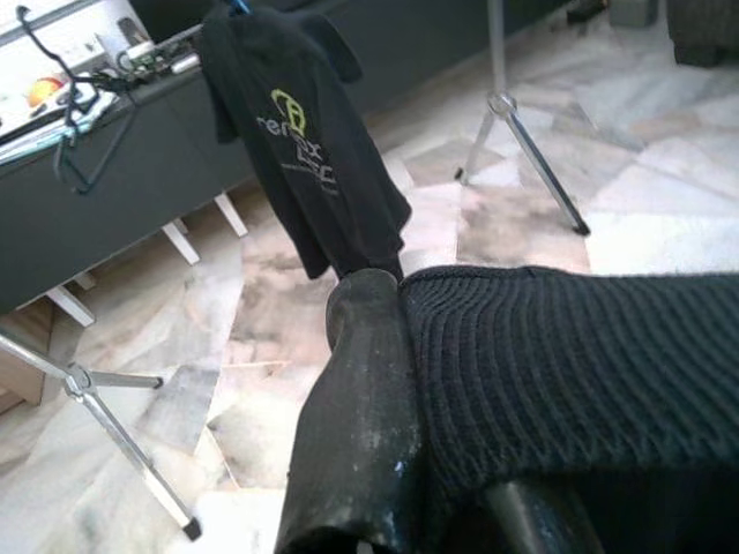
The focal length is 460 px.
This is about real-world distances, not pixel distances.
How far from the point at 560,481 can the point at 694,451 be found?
0.02 m

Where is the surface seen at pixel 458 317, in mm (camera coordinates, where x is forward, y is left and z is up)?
(67, -13, -6)

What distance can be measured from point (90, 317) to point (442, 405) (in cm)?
169.6

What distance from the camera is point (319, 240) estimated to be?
91.2cm

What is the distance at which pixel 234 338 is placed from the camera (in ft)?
4.06

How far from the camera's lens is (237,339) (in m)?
1.23

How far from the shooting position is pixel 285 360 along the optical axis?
1.12 metres

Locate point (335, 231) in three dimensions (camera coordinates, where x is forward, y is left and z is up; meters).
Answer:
(0.878, 0.065, 0.089)

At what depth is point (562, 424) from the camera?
0.234ft

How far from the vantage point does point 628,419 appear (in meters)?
0.07

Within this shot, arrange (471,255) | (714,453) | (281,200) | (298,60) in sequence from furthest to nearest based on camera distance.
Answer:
(471,255), (281,200), (298,60), (714,453)

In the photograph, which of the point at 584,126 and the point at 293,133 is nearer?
the point at 293,133

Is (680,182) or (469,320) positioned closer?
(469,320)

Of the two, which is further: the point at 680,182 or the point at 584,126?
the point at 584,126

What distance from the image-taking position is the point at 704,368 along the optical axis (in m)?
0.07

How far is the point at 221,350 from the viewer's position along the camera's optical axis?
1226 mm

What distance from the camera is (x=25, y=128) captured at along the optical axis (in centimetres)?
115.5

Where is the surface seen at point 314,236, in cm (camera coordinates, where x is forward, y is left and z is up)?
(96.1, 11.4, 8.8)

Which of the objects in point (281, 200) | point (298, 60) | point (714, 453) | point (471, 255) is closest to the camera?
point (714, 453)

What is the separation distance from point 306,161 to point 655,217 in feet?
2.67

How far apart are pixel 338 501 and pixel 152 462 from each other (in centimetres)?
114.5

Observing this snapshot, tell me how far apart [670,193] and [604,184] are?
151 mm

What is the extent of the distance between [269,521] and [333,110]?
729 millimetres
